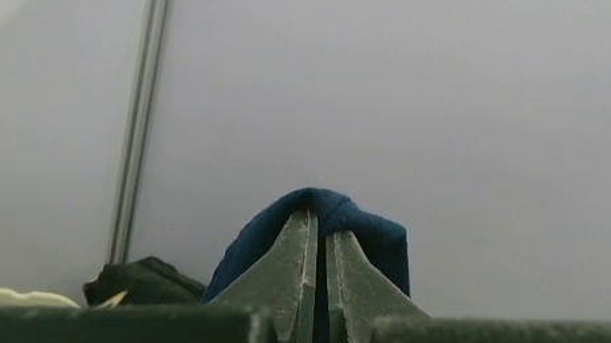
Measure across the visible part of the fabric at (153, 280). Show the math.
Actual size ≈ 16.5 cm
Opposite edges: (86, 282), (194, 280)
Size in the image = √((194 - 86)² + (282 - 280)²) = 108 px
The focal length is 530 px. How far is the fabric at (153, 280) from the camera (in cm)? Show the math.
Distance from the camera = focal length · actual size / size in the image = 530 · 16.5 / 108 = 81.0 cm
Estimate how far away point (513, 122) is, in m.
0.703
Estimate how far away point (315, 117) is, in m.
0.789
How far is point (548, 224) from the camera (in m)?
0.706
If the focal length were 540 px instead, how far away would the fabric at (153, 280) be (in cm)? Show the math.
Distance from the camera = focal length · actual size / size in the image = 540 · 16.5 / 108 = 82.5 cm
